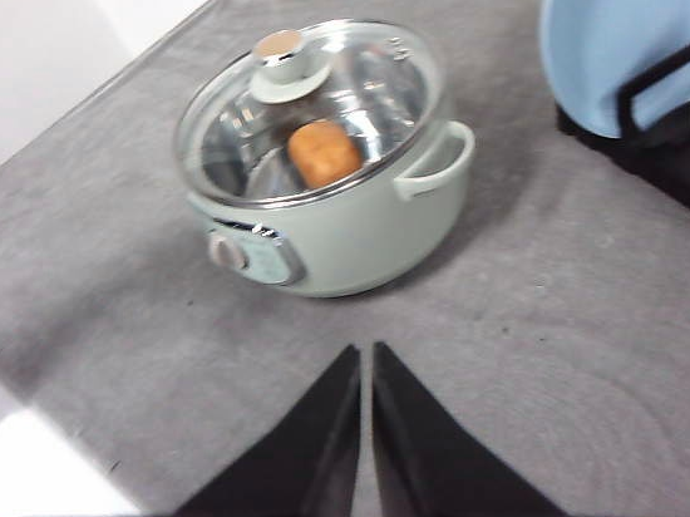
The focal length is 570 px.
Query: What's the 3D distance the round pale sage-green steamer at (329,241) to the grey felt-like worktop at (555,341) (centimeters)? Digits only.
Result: 18.4
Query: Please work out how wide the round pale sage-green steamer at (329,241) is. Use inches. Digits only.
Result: 8.4
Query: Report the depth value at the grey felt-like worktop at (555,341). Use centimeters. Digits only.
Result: 42.4
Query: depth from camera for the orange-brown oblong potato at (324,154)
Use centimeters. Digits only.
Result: 49.3
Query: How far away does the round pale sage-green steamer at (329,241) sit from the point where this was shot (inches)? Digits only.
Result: 16.8
